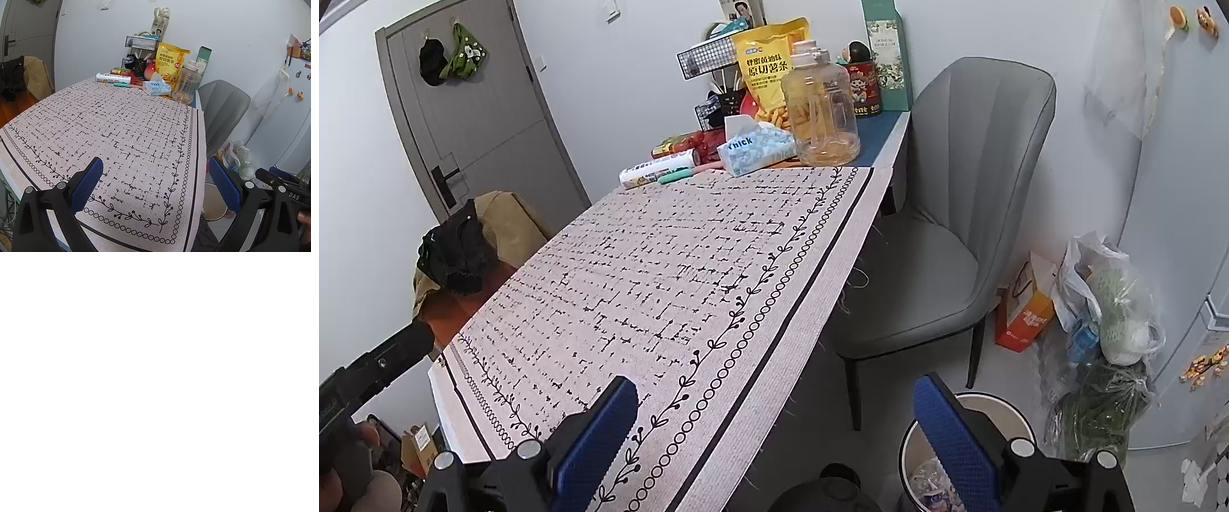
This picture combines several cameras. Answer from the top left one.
What's the z-distance of the surface at <139, 192> from the camera? No need to be exact.
approximately 26 cm
Of the tissue pack at <156, 88> and the surface at <203, 54>, which is a longer way from the camera?
the surface at <203, 54>
If you measured from the camera, would the patterned tablecloth at <112, 122> or the surface at <181, 71> be closer?
the patterned tablecloth at <112, 122>
